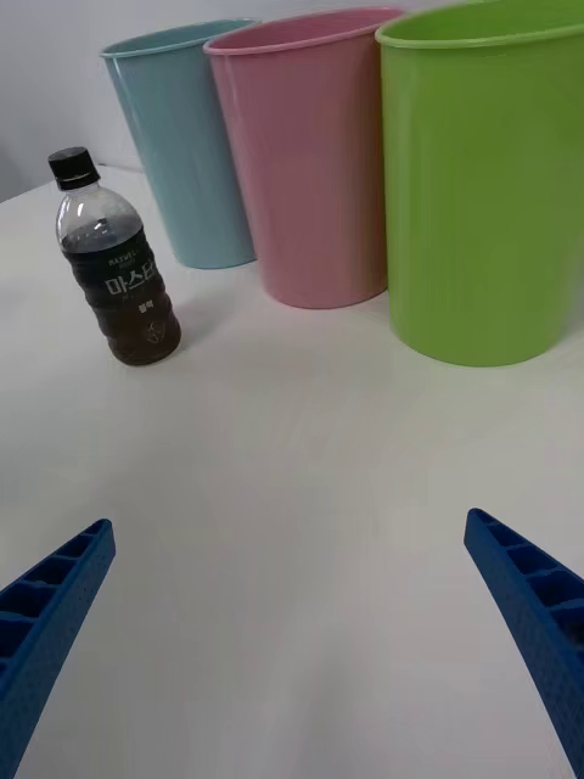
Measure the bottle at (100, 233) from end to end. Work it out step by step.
Actual span: about 18.0 cm
Endpoints: (69, 148), (148, 363)
Apparent span = sqrt((148 - 69)^2 + (363 - 148)^2) = 229 px
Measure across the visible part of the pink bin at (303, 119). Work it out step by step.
Actual span: about 26.1 cm
Endpoints: (300, 17), (346, 305)
Apparent span = sqrt((346 - 300)^2 + (305 - 17)^2) = 292 px
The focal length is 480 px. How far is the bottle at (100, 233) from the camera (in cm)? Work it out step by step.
Depth = focal length * actual span / apparent span = 480 * 18.0 / 229 = 37.7 cm
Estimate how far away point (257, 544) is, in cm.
29.1
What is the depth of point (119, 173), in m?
0.859
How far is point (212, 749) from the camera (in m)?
0.216
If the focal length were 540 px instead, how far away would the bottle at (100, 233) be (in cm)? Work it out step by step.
Depth = focal length * actual span / apparent span = 540 * 18.0 / 229 = 42.4 cm
